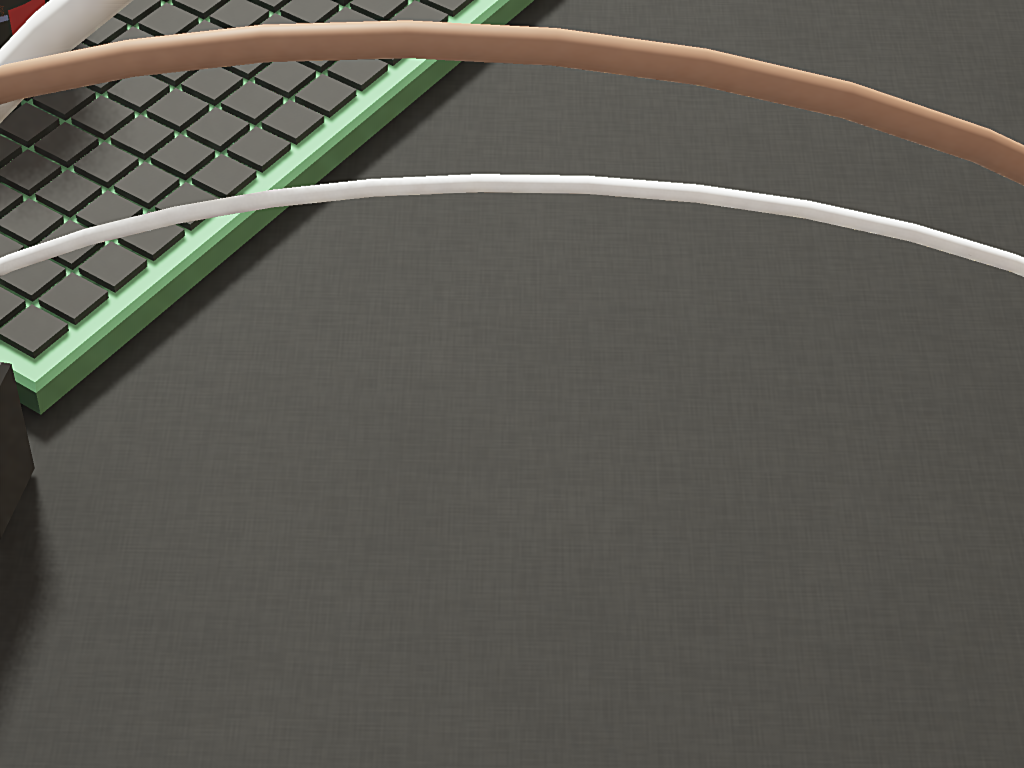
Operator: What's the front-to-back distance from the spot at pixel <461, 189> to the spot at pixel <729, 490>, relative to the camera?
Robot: 15.9 cm
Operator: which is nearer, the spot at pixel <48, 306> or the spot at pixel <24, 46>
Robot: the spot at pixel <24, 46>
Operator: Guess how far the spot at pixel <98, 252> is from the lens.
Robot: 70.5 cm
